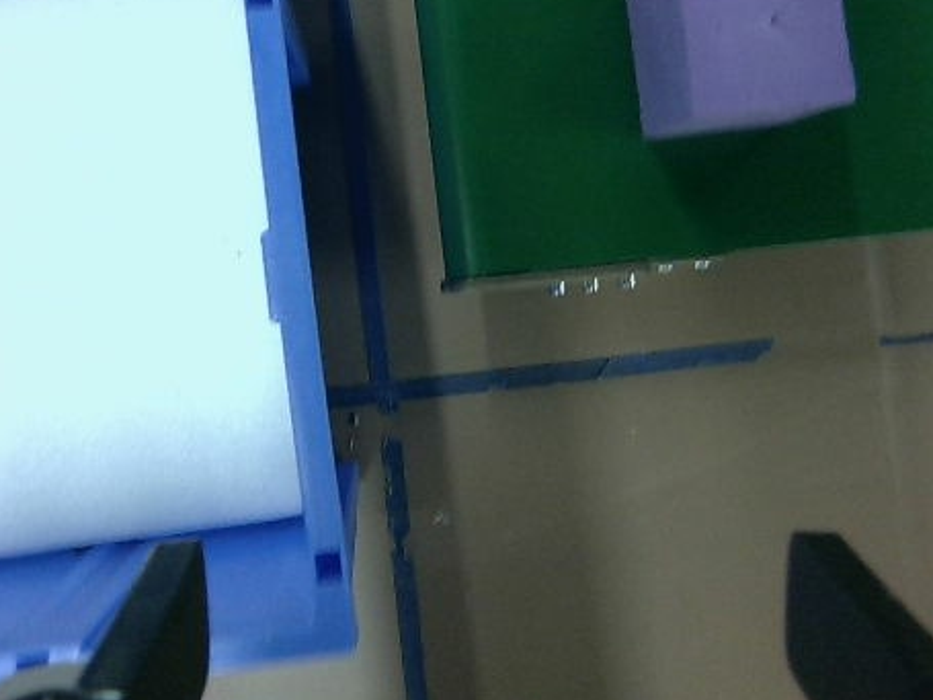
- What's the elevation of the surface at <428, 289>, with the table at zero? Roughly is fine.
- 0 inches
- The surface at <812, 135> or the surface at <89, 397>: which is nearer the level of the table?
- The surface at <89, 397>
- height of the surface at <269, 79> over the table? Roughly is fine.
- 5 inches
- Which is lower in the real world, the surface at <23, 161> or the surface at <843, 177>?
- The surface at <23, 161>
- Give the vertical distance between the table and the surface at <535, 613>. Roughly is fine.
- 0 inches
